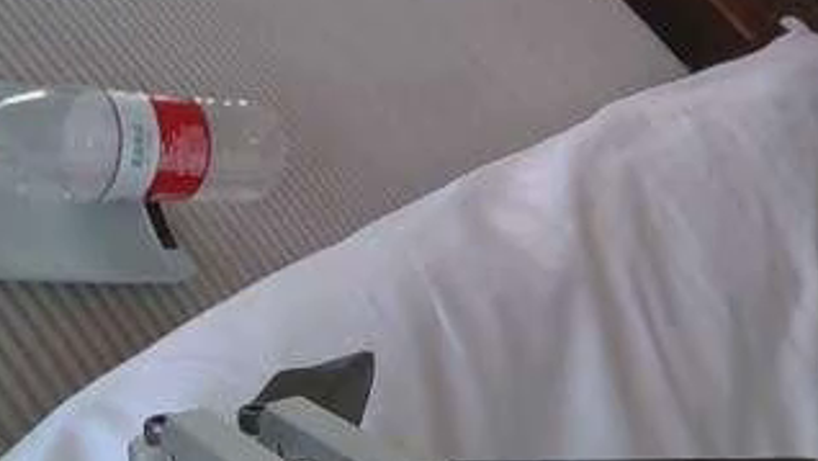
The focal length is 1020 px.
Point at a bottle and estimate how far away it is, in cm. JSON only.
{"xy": [81, 145], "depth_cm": 53.8}
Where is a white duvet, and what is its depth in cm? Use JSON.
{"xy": [641, 287], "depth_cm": 57.0}
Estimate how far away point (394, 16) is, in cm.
104.6
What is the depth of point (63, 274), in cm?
52.2
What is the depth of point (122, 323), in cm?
53.4
